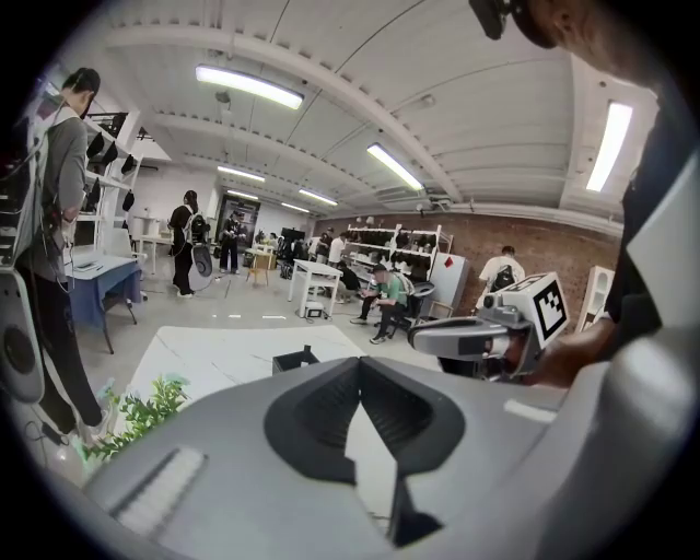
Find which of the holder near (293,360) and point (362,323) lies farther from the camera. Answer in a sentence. Of the holder near (293,360) and point (362,323), the one with the larger depth is point (362,323).
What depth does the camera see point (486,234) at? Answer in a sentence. The photo places point (486,234) at a depth of 8.4 ft.
